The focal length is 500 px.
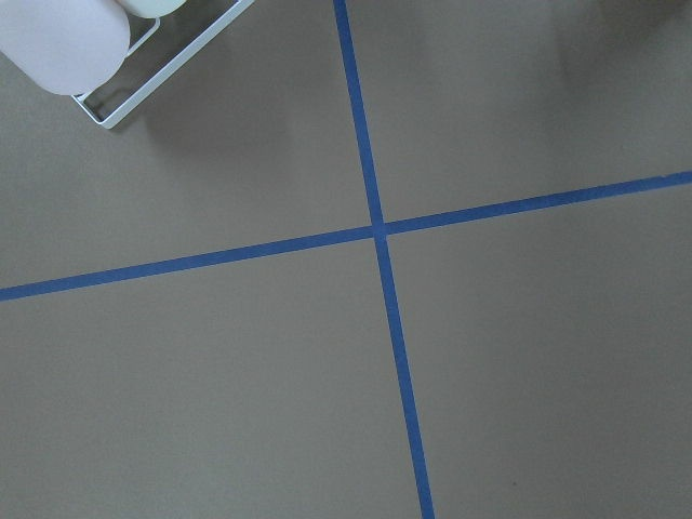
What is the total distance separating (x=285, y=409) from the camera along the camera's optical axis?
406 mm

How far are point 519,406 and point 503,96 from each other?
250 millimetres

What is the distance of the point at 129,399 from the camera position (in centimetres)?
40.8

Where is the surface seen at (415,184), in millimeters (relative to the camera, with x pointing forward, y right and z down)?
(408, 56, -63)

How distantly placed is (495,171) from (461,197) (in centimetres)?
3.5

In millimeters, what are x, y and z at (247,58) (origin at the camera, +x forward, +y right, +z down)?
(412, -81, -167)

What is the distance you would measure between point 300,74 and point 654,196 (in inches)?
11.93

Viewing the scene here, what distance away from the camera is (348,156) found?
16.10 inches

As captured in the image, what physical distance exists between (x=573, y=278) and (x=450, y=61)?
202 millimetres

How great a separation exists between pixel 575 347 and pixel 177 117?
0.372 metres

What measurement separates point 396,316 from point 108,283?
236mm

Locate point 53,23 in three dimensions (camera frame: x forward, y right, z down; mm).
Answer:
(281, -164, -134)

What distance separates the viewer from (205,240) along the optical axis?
16.13 inches

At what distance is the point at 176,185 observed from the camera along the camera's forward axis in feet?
1.348

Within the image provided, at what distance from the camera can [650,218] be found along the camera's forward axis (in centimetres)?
40.3

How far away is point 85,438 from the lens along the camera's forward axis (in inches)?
16.07

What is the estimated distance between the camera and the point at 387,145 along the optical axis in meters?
0.409

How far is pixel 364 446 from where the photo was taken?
15.90 inches
